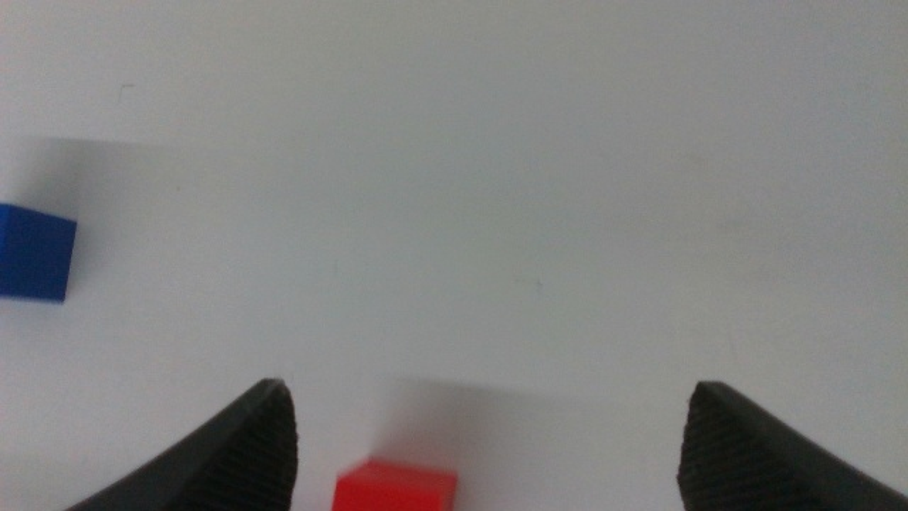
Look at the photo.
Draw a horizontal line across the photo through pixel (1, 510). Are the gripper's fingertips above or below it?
above
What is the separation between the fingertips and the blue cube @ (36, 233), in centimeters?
approx. 34.9 cm
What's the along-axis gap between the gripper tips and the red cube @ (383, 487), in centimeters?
approx. 14.6 cm
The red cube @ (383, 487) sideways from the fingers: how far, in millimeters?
left: 41 mm
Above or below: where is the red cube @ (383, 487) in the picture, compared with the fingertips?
below
